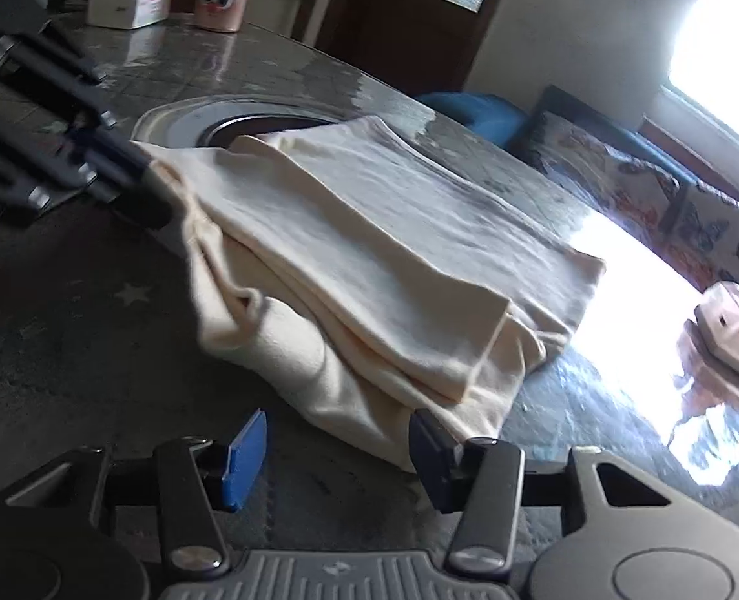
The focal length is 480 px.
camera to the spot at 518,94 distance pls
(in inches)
75.0 inches
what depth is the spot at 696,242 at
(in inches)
59.5 inches
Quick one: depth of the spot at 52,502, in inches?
2.5 inches
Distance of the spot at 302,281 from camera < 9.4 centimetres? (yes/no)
No
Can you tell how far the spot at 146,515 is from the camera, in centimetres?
12.9 centimetres
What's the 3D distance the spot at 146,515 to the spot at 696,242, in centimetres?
193.4 centimetres
